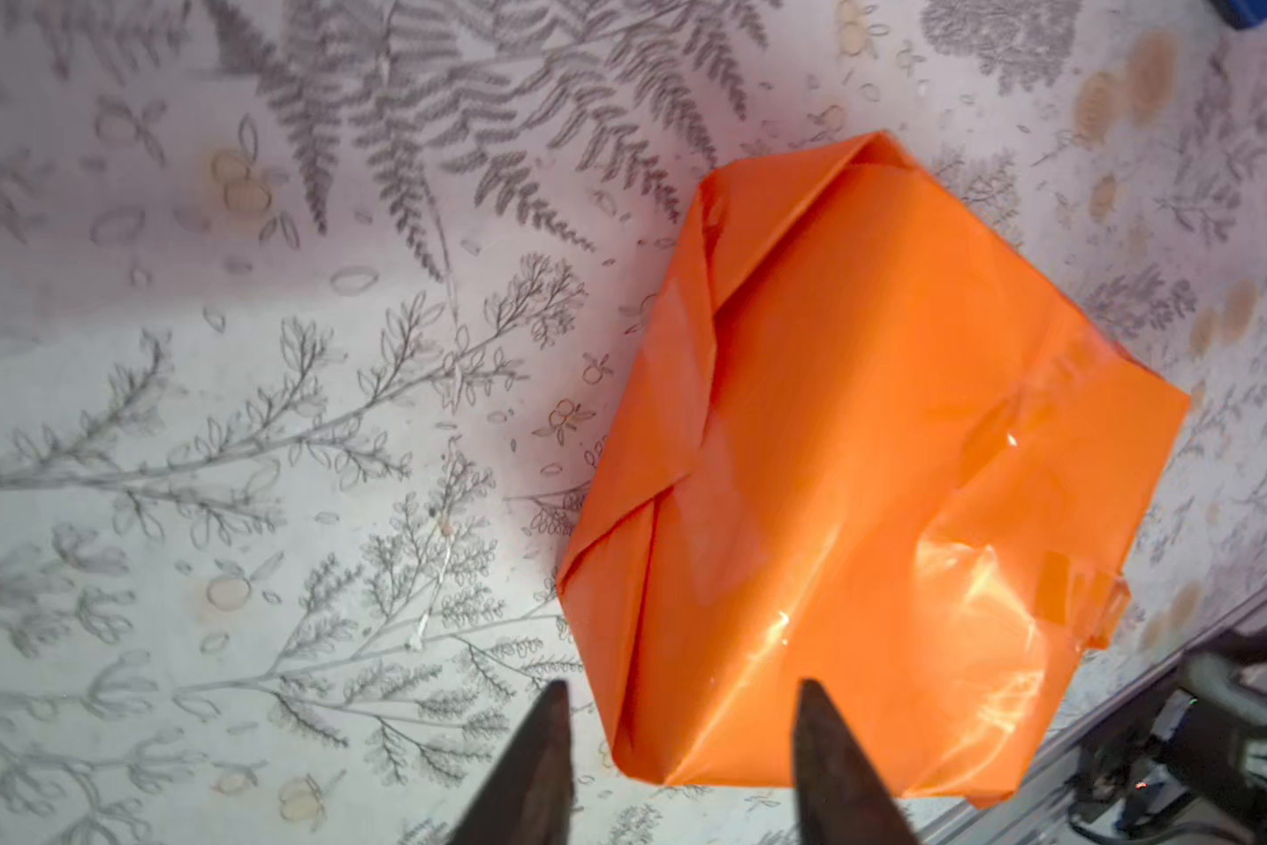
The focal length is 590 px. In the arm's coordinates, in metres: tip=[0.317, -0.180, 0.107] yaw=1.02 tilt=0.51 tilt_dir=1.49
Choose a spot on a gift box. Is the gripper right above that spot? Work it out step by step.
Gift box: pixel (890, 443)
Where the gripper would land: (547, 470)
Error right in the image ≈ 0.057 m
Error up in the image ≈ 0.026 m
Image right, in the arm's axes = (cos(yaw), sin(yaw)) = (cos(1.02), sin(1.02)) = (0.523, 0.852)
Image up, in the arm's axes = (-sin(yaw), cos(yaw)) = (-0.852, 0.523)
Move = error right · image right + error up · image up = 0.057 · (0.523, 0.852) + 0.026 · (-0.852, 0.523) = (0.008, 0.062) m
Target = tip + move = (0.317, -0.180) + (0.008, 0.062) = (0.325, -0.118) m
Length of the move = √(0.008² + 0.062²) = 0.063 m
Lined up (within 0.02 m)? 0.063 ≥ 0.02, so no
